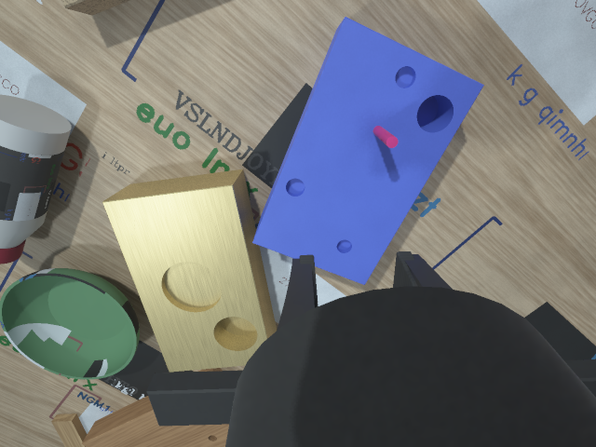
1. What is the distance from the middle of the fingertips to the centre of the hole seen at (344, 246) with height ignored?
28mm
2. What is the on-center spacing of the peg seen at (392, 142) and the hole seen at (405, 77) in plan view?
28mm
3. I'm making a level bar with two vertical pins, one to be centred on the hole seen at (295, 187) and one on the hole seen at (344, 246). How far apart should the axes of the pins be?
48mm
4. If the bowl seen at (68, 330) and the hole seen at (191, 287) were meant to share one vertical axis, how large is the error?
116mm
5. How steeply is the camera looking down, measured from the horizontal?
66 deg
